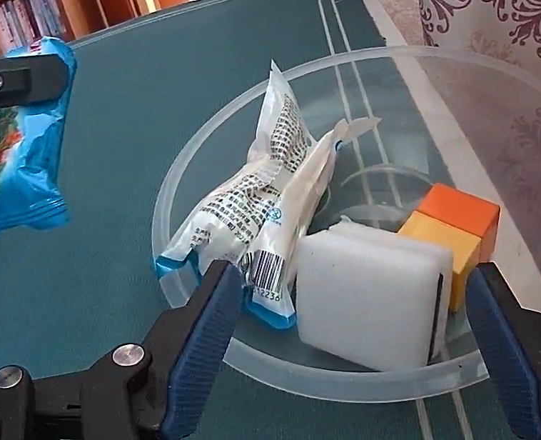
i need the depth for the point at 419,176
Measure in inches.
about 9.0 in
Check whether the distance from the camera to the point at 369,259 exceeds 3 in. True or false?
true
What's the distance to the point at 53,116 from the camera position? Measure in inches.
about 6.2 in
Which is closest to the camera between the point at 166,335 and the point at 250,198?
the point at 166,335
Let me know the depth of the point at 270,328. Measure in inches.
about 7.1 in
